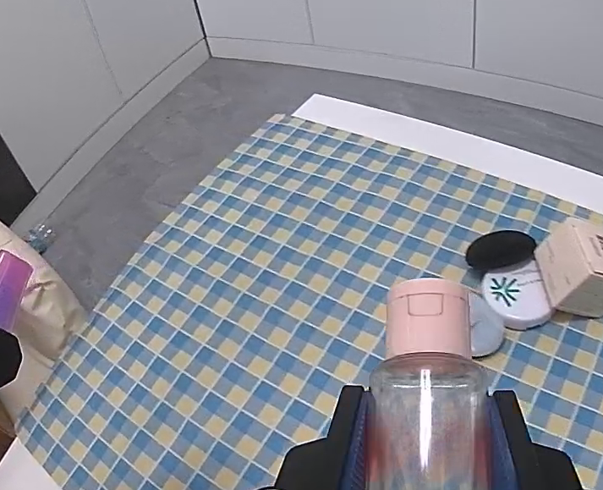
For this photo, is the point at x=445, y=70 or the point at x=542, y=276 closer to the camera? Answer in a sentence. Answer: That's the point at x=542, y=276.
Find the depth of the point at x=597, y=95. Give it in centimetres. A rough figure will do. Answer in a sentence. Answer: It's 105 centimeters away.
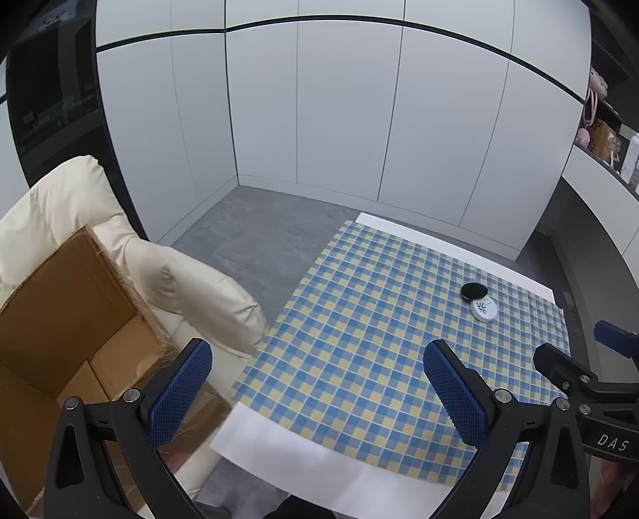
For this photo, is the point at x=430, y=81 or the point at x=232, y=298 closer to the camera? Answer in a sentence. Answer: That's the point at x=232, y=298.
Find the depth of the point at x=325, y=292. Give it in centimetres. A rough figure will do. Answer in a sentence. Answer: It's 41 centimeters away.
